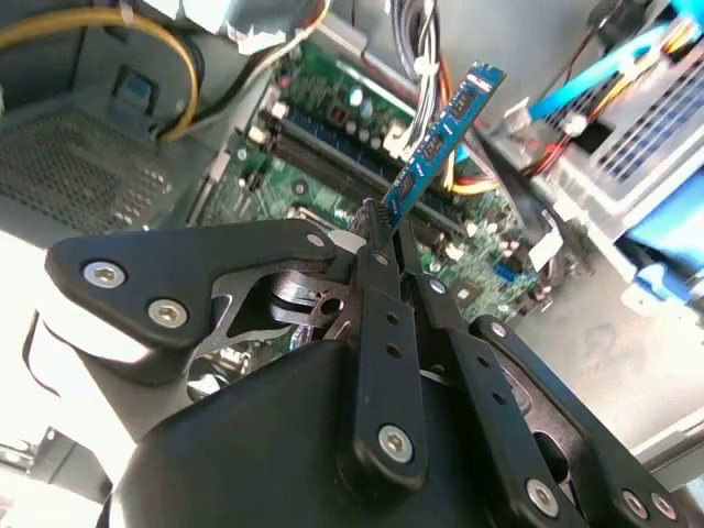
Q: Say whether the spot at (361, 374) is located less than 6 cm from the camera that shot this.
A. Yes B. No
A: B.
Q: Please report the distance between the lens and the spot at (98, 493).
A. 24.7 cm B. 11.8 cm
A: A.
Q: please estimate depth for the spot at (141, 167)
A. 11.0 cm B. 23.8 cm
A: B.
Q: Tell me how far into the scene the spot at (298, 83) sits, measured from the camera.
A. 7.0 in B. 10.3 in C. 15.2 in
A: B.
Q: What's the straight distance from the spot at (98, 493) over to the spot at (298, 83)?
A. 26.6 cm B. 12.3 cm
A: A.
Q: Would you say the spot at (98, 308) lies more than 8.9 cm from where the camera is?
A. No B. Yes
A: A.
